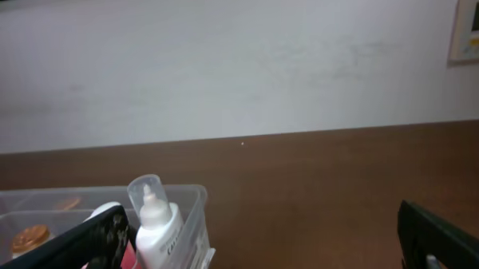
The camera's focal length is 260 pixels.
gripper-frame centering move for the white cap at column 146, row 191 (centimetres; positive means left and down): 10.2, 8.9
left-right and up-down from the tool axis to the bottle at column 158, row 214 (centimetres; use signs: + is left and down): 9.3, 11.2
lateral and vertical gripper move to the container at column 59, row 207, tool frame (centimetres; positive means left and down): 26.2, 17.4
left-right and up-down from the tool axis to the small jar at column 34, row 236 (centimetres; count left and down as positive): 28.6, 20.1
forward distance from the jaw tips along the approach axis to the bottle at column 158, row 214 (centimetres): 11.9
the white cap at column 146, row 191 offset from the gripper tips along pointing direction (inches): 4.9
